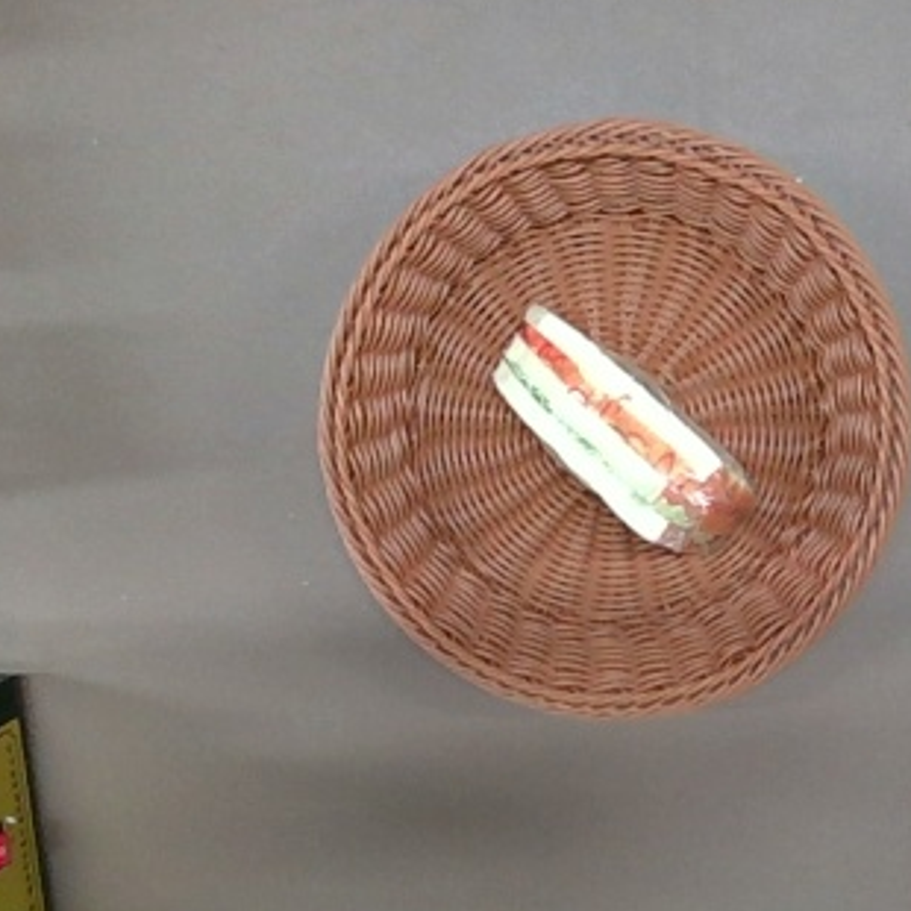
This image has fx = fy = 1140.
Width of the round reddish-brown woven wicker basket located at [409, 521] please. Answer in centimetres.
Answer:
Roughly 29.2 cm.
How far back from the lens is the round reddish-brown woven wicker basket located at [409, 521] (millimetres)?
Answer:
Looks like 607 mm.
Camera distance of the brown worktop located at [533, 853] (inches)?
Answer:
26.6 in, roughly.
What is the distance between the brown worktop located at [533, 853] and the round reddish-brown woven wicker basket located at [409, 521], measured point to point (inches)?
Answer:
About 8.4 in.
